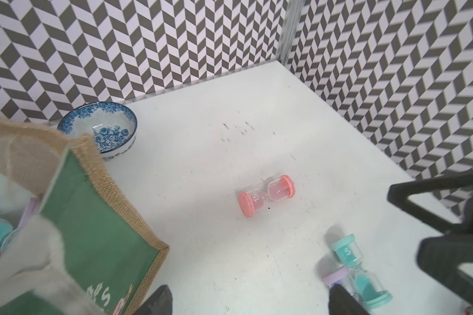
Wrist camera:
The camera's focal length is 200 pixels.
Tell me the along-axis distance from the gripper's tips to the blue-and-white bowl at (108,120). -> around 35.8cm
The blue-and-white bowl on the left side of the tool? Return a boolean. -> true
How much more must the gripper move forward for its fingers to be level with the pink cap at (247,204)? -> around 23.3cm
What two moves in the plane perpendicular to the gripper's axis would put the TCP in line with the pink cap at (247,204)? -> 1.8cm right, 12.5cm down
